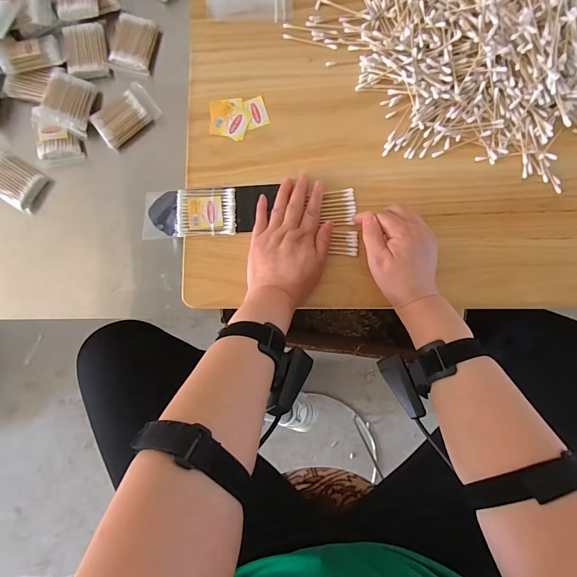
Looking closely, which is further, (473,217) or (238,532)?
(473,217)

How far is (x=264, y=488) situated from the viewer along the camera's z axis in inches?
19.37

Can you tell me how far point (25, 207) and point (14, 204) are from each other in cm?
1.2

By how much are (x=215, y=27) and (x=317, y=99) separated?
6.64 inches

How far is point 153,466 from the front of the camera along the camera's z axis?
22.1cm

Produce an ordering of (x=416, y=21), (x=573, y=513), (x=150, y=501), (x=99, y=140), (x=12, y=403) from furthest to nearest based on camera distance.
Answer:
(x=12, y=403)
(x=99, y=140)
(x=416, y=21)
(x=573, y=513)
(x=150, y=501)

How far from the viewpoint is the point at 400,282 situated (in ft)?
1.241

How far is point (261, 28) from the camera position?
46.6cm

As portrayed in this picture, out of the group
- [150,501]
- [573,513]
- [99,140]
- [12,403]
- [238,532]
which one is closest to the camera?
[150,501]

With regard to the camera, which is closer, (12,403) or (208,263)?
(208,263)

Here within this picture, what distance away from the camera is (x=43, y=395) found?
93.9cm

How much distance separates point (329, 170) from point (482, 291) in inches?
9.73

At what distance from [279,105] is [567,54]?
345 mm

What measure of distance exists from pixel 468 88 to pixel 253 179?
29.1 cm

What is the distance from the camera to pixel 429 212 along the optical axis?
17.50 inches

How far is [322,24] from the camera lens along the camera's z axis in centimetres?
46.2

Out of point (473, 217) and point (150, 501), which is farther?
point (473, 217)

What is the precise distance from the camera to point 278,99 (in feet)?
1.515

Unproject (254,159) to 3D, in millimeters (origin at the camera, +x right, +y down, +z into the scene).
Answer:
(-44, -169, 459)

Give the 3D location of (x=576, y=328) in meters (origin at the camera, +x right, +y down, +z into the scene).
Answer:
(0.404, 0.055, 0.492)

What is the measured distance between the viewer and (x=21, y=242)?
1.723 feet

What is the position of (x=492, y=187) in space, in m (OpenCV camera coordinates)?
(0.260, -0.128, 0.446)

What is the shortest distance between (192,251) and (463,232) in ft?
1.131
